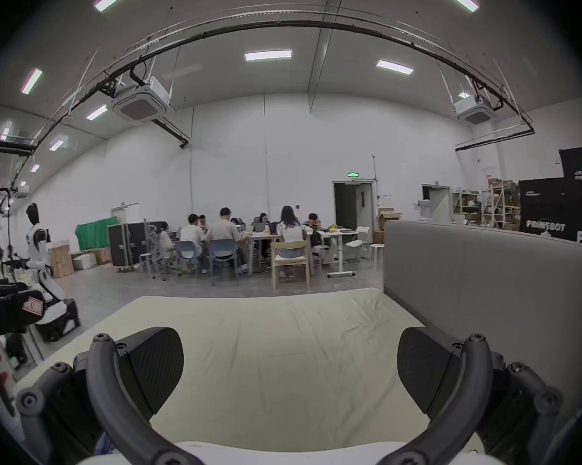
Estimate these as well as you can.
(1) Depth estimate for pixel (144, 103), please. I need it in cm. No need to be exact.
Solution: Somewhere near 222 cm.
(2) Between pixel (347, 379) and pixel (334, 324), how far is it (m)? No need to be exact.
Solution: Straight line: 0.39 m.
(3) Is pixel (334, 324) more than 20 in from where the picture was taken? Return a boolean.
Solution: True
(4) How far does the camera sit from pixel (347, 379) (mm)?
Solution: Roughly 533 mm.
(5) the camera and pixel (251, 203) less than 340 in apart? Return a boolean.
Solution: True
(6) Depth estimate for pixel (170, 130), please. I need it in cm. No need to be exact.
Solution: Close to 430 cm.
